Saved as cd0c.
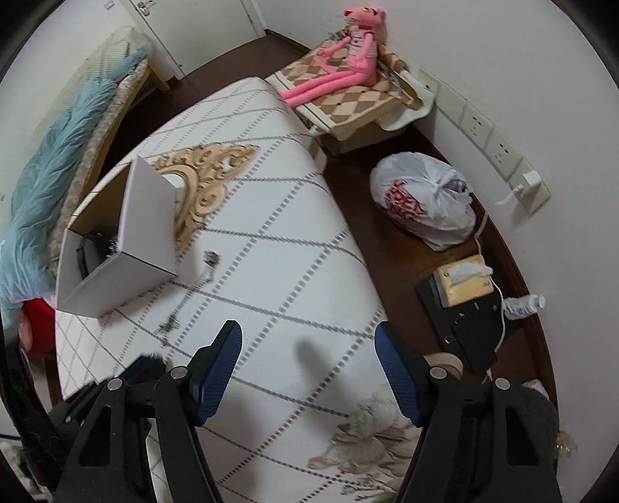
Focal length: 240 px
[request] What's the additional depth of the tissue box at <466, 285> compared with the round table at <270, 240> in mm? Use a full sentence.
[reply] How much farther the tissue box at <466, 285> is than the round table at <270, 240> from the camera: 259 millimeters.
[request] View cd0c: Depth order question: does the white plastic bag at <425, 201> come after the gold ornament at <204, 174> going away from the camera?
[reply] Yep
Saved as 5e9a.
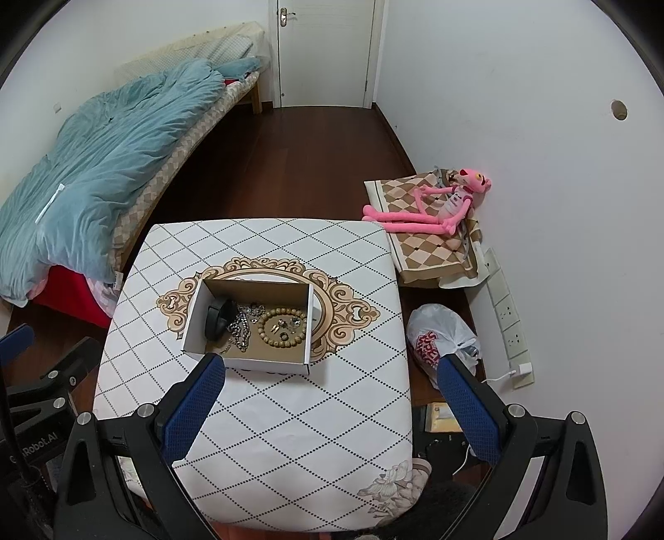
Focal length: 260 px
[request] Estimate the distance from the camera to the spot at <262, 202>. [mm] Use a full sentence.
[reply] Along the camera's viewing axis, the spot at <262, 202> is 1227 millimeters out.
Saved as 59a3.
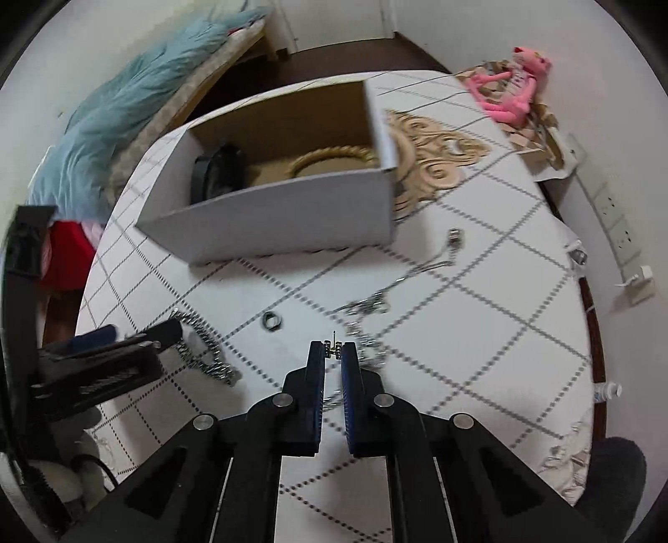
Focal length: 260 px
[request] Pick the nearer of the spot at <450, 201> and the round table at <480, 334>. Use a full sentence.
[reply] The nearer to the camera, of the spot at <450, 201> and the round table at <480, 334>, is the round table at <480, 334>.
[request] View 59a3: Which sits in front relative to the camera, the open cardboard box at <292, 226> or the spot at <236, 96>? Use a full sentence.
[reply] In the depth comparison of the open cardboard box at <292, 226> and the spot at <236, 96>, the closer one is the open cardboard box at <292, 226>.
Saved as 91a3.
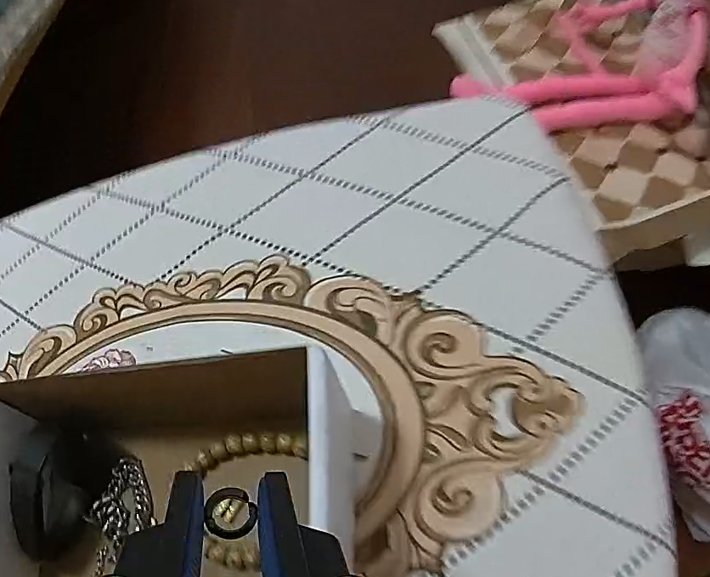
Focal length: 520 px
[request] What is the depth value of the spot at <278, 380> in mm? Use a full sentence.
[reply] Measured from the camera, the spot at <278, 380> is 210 millimeters away.
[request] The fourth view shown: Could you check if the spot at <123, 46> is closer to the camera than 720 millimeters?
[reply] Nope
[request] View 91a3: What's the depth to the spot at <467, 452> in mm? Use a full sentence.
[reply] The spot at <467, 452> has a depth from the camera of 227 millimeters.
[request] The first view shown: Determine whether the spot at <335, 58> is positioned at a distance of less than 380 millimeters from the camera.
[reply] Nope
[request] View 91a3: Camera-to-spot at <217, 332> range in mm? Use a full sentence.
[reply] The picture puts the spot at <217, 332> at a depth of 282 millimeters.
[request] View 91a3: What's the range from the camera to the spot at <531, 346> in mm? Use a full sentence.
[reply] The range from the camera to the spot at <531, 346> is 248 millimeters.
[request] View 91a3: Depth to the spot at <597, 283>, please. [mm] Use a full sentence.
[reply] The depth of the spot at <597, 283> is 259 millimeters.
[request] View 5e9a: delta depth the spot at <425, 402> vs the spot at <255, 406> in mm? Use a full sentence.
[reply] From the camera, the spot at <425, 402> is more distant than the spot at <255, 406> by 393 millimeters.
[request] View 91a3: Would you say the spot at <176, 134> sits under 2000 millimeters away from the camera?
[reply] Yep
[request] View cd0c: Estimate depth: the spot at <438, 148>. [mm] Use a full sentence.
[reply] From the lens, the spot at <438, 148> is about 566 millimeters away.
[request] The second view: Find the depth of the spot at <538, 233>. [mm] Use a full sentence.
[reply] Relative to the camera, the spot at <538, 233> sits at a depth of 485 millimeters.
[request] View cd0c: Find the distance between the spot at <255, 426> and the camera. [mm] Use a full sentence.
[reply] The camera depth at the spot at <255, 426> is 146 millimeters.
